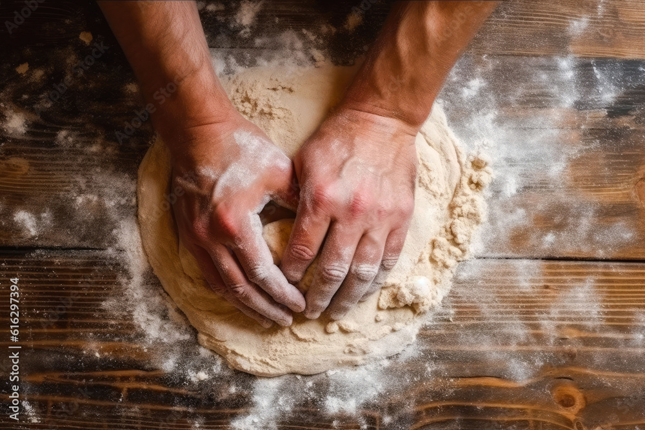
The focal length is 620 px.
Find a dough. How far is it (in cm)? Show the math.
Location: (372, 316)
Opposite edges: (153, 267), (483, 205)
Apparent size = sqrt((483 - 153)**2 + (267 - 205)**2) = 336 px
Actual size ~ 28.0 cm
Depth = focal length * actual size / apparent size = 620 * 28.0 / 336 = 51.7 cm
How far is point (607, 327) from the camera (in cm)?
53.0
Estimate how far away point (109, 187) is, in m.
0.540
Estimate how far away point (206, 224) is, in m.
0.472
